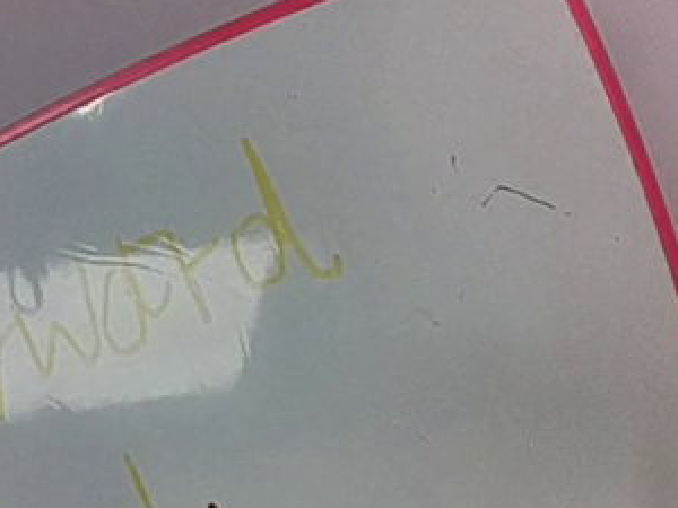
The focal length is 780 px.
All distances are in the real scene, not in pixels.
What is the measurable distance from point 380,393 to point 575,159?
96 mm

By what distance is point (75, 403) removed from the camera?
0.245 meters

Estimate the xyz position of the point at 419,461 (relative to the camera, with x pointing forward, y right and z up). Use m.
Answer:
(0.242, 0.027, -0.066)

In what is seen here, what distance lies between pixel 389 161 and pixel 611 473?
124mm

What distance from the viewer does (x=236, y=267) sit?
0.793 feet

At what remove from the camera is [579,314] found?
23.9 cm

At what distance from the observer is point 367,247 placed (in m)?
0.240

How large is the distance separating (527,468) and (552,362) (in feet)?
0.116

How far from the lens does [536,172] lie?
0.779 feet

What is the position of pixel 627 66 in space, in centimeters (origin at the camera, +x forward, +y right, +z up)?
(49.0, 19.3, 12.6)

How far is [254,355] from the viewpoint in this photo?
243 mm

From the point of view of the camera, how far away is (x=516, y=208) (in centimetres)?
23.8

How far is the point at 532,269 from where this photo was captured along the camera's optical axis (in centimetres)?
23.9

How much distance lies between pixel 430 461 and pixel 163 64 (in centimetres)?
15.3

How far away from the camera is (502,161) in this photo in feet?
0.780

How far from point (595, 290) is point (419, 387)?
0.210 ft

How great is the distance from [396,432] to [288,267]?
2.45 inches

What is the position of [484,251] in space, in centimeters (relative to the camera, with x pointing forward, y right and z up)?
(23.9, 4.5, 0.1)
